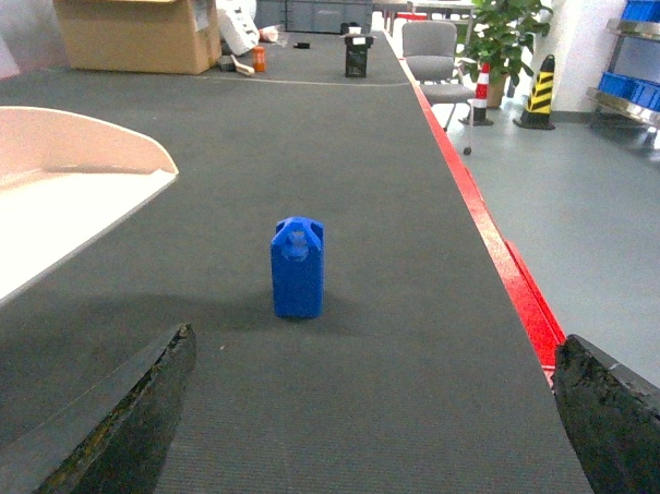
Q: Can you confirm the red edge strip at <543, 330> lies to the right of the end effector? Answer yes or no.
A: Yes
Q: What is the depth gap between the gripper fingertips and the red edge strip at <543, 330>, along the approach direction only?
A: 24.8 centimeters
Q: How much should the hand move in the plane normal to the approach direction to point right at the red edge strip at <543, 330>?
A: 19.0 centimeters to the right, 21.6 centimeters down
